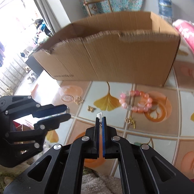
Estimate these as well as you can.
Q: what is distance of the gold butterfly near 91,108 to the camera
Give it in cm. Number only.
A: 17.6
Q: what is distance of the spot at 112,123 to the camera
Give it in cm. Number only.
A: 14.9
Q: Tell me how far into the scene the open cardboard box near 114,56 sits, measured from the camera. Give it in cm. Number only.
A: 12.9
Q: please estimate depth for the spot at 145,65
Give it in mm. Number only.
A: 121
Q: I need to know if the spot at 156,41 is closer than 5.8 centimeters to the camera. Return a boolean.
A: false
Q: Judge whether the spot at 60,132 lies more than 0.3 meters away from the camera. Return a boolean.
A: false
